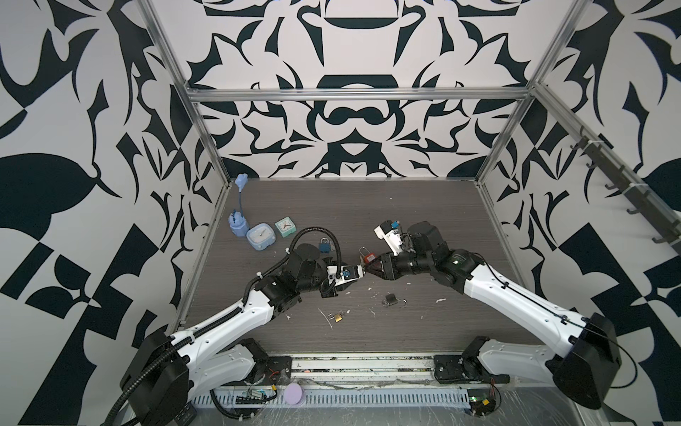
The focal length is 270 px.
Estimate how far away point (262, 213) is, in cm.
112.8
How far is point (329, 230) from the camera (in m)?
0.584
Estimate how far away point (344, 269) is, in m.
0.644
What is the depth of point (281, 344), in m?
0.808
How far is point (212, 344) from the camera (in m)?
0.459
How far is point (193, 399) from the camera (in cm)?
71.2
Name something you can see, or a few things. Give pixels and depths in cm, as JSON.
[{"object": "white cable duct", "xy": [204, 399], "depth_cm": 71.2}, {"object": "black padlock", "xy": [391, 299], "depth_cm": 88.5}, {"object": "purple round lid", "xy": [292, 391], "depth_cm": 64.5}, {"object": "blue flower toy", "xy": [239, 226], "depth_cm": 99.9}]
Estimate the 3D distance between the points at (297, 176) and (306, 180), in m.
0.050
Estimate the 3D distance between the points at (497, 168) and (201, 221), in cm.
127.3
